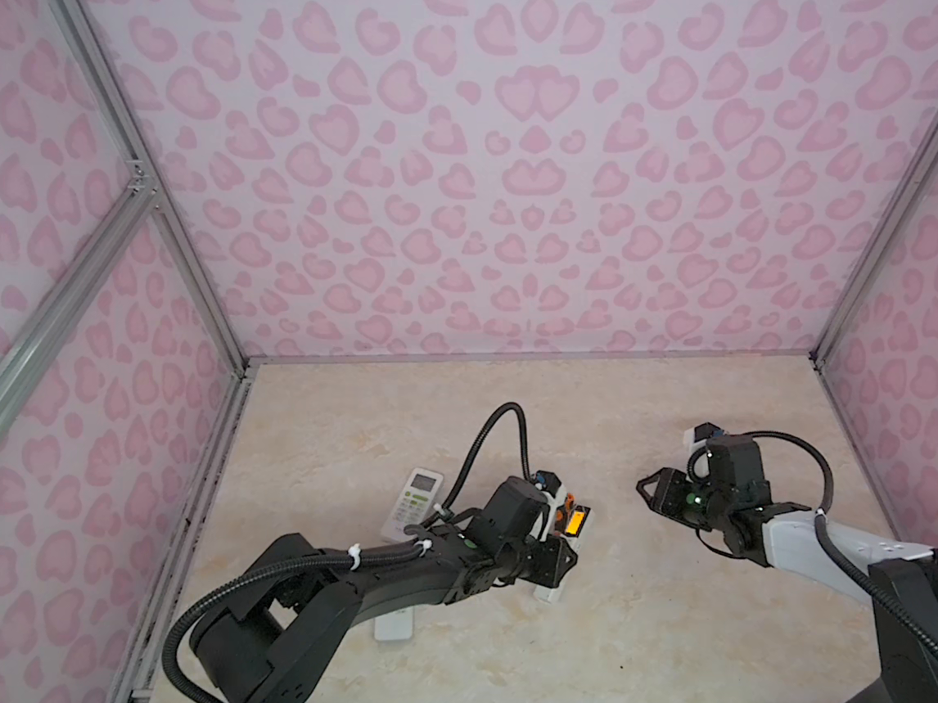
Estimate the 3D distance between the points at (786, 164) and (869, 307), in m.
0.345
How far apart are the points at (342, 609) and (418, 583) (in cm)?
13.4
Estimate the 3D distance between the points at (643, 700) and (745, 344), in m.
0.753
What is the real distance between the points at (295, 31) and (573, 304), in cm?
62.3
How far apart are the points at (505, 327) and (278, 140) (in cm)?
50.9
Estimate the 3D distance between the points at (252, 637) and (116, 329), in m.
0.632
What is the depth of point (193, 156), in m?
0.935
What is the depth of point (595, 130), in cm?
92.8
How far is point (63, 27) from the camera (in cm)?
76.8
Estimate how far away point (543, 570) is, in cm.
79.5
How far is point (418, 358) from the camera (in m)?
1.246
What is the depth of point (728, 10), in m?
0.809
